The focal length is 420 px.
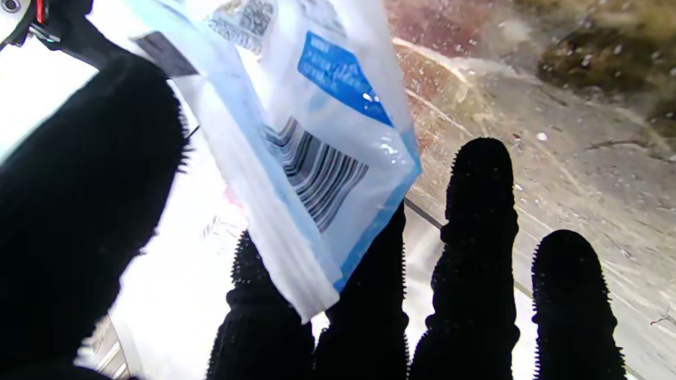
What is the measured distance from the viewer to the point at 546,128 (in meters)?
0.119

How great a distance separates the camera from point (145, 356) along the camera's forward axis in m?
0.889

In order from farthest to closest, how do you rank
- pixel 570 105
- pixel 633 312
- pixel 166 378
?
pixel 166 378, pixel 633 312, pixel 570 105

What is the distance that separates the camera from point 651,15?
0.064 metres

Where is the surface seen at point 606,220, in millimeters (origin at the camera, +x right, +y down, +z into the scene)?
(90, 10, 141)

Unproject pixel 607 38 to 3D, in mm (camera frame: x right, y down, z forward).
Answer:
(48, -27, 75)

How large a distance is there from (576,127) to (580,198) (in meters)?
0.045

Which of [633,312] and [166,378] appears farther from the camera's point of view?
[166,378]

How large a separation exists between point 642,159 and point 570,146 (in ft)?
0.068

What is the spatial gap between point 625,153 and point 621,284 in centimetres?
11.8

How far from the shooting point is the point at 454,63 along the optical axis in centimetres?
12.5

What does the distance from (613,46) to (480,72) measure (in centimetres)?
4.4

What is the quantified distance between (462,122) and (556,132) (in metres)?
0.049

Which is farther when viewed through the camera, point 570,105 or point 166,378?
point 166,378

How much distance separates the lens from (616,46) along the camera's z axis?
0.075m

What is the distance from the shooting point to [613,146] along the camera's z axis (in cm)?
10.2

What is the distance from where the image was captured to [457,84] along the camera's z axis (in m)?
0.136

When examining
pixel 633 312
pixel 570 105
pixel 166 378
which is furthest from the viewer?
pixel 166 378

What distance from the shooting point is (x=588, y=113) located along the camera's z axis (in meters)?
0.098

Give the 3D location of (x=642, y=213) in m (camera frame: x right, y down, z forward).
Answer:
(0.086, 0.007, 0.120)

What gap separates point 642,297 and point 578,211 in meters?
0.071

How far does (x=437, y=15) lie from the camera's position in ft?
0.358
